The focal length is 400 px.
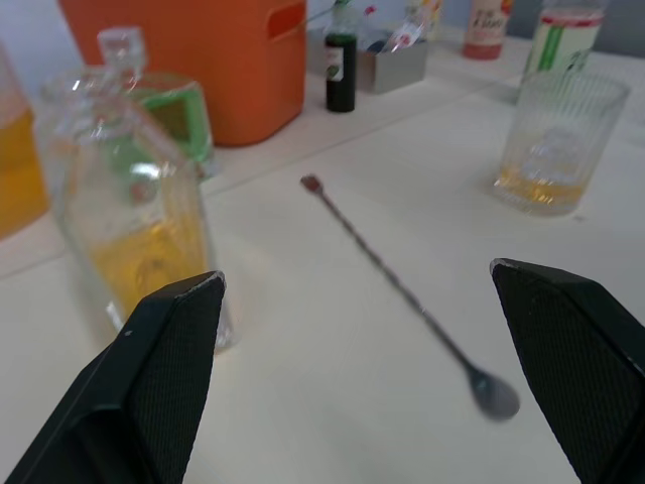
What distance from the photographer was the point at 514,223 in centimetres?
31.0

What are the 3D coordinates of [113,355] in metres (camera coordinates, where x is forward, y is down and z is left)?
(0.062, 0.018, 0.033)

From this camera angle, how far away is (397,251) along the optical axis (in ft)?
0.937

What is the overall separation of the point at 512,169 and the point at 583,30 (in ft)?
0.766

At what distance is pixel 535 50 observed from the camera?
1.469 ft

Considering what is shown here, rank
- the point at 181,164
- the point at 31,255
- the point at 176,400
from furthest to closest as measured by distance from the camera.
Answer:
the point at 31,255, the point at 181,164, the point at 176,400

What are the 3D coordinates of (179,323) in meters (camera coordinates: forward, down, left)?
(0.073, 0.015, 0.026)

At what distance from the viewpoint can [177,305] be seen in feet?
0.241

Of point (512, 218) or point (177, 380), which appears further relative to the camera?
point (512, 218)

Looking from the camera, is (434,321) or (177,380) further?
(434,321)

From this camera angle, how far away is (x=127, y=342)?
0.065 meters

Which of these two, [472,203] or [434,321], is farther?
[472,203]

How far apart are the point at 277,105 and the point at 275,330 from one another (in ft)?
0.911

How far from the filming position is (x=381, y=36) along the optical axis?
0.573 m

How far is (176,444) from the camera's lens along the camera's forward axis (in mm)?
70

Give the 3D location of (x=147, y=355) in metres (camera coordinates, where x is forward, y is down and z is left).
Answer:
(0.062, 0.018, 0.027)

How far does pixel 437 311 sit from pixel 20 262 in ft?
0.968

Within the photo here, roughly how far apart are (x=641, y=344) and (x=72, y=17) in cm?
47.9

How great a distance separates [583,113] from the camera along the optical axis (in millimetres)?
265

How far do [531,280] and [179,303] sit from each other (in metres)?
0.072

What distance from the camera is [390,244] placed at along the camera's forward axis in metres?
0.292

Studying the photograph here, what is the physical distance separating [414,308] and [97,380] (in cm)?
20.6

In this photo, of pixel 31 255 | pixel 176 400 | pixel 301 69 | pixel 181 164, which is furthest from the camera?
pixel 301 69
